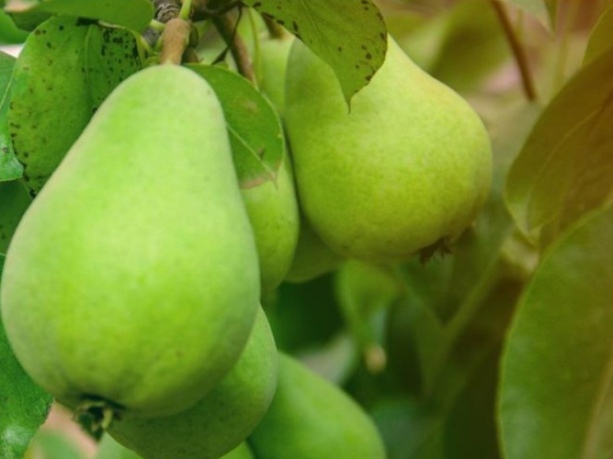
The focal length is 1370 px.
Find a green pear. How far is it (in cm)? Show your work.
Location: (136, 257)
Endpoints: (105, 415), (175, 68)
Span in pixels = √((175 − 105)² + (415 − 68)²) = 354 px
Physical span ≈ 8.5 cm
Distance = focal length × physical span / span in pixels = 1370 × 8.5 / 354 = 32.9 cm
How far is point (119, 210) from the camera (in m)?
0.32
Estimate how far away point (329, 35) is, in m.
0.41
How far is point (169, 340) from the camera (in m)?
0.32
